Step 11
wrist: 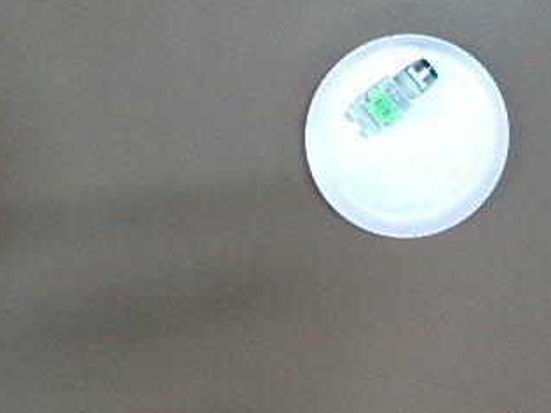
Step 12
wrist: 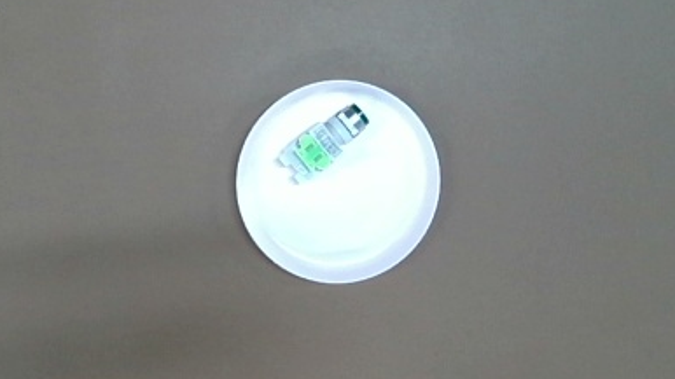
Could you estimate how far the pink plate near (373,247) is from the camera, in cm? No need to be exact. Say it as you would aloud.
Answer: sixty-three centimetres
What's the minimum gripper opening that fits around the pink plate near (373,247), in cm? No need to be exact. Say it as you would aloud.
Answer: nineteen centimetres
